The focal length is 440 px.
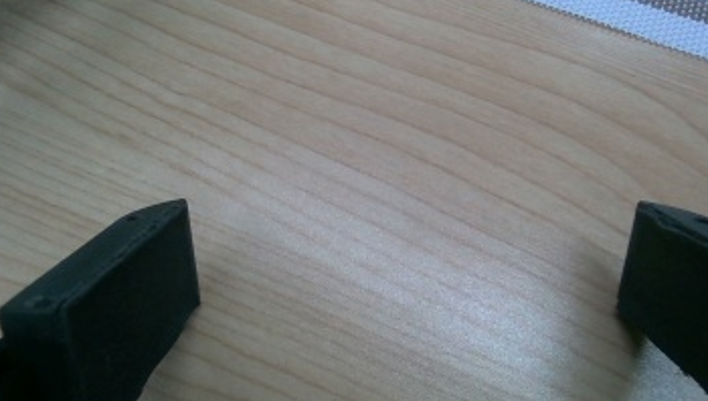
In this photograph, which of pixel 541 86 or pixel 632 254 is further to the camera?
pixel 541 86

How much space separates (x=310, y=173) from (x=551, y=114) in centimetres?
6.7

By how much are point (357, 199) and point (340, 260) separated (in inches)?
0.63

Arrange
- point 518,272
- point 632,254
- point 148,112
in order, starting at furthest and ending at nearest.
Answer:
point 148,112 > point 518,272 > point 632,254

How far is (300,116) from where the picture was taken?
0.12 meters

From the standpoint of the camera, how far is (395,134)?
11.7 centimetres

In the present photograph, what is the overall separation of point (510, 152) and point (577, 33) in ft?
0.15

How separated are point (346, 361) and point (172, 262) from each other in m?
0.04

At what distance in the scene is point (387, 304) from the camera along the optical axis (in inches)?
3.87

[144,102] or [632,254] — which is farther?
[144,102]

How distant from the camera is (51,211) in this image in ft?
0.36

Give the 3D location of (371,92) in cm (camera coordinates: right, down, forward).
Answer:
(0.5, -3.0, 12.3)

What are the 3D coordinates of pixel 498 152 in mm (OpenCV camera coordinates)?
(38, -12, 113)

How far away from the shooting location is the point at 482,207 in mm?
107

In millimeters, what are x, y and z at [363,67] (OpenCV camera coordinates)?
(3, -38, 126)

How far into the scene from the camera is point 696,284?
6.7 cm

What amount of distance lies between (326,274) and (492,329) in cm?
3.9

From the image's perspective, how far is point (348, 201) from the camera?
109 millimetres

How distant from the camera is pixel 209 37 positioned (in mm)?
134

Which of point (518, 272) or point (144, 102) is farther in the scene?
point (144, 102)

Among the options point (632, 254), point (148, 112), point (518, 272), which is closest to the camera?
point (632, 254)

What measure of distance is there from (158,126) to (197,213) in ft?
0.10

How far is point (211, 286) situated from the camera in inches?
3.98
